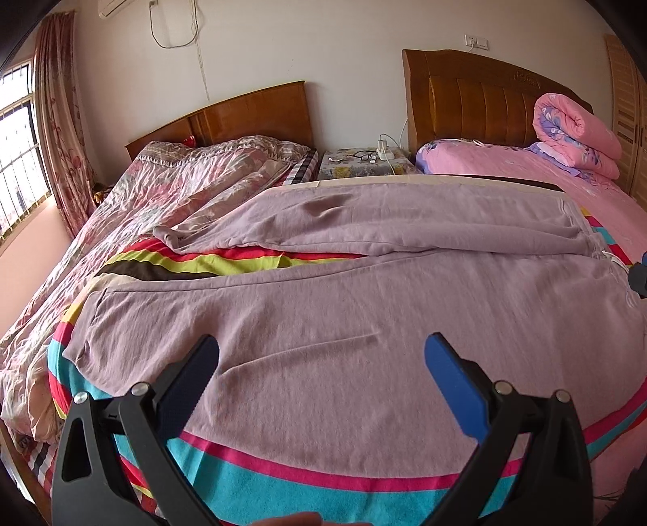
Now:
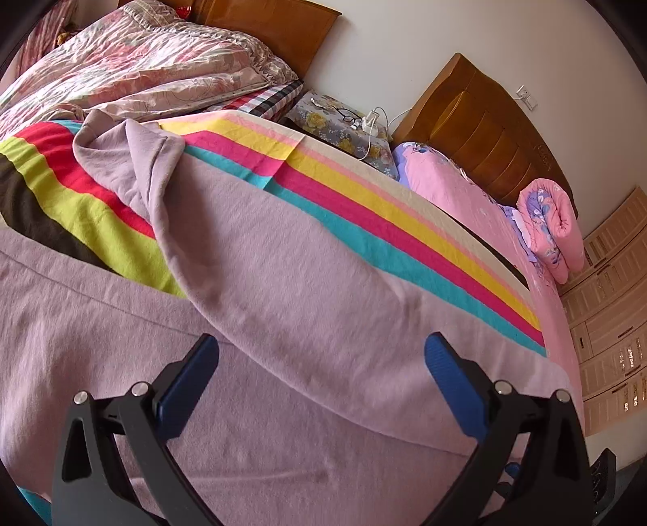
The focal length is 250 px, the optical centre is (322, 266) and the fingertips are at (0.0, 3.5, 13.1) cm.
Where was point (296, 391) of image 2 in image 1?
[343, 291]
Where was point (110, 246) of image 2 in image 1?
[224, 268]
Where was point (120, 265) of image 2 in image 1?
[232, 272]
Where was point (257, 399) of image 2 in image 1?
[318, 300]
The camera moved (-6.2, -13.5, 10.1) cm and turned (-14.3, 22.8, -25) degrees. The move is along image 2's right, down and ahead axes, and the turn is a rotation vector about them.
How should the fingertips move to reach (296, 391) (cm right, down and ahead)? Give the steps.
Match in image 1: (343, 291)
Lens distortion: small
Without the rotation = (343, 291) rotated by (14.3, -22.8, 25) degrees = (244, 213)
Parallax in y = 213 - 391 = -178 px
Pixels from centre = 213 - 266 = -53 px
Depth = (focal length · move down - pixels from centre · move ahead) / parallax = (250 · (-13.5) - (-53) · 10.1) / (-178) = (-3375 - (-535.3)) / (-178) = -2839.7 / (-178) = 16.0 cm
Right of the camera ≈ -1.9 cm
Down from the camera ≈ 8.8 cm
From the fingertips = (right, down, depth) - fingertips = (-1.9, 8.8, 16.0) - (0.0, 3.5, 13.1) = (-1.9, 5.3, 2.9) cm
Between the fingers? no
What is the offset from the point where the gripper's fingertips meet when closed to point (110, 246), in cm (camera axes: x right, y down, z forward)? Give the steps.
Match in image 1: (224, 268)
Lens distortion: significant, but it mostly cancels in the depth
Without the rotation = (224, 268) rotated by (14.3, -22.8, 25) degrees = (100, 111)
Parallax in y = 111 - 246 = -135 px
Pixels from centre = 111 - 266 = -155 px
Depth = (focal length · move down - pixels from centre · move ahead) / parallax = (250 · (-13.5) - (-155) · 10.1) / (-135) = (-3375 - (-1565.5)) / (-135) = -1809.5 / (-135) = 13.4 cm
Right of the camera ≈ -15.6 cm
Down from the camera ≈ -1.5 cm
From the fingertips = (right, down, depth) - fingertips = (-15.6, -1.5, 13.4) - (0.0, 3.5, 13.1) = (-15.6, -5.0, 0.3) cm
Between the fingers? no
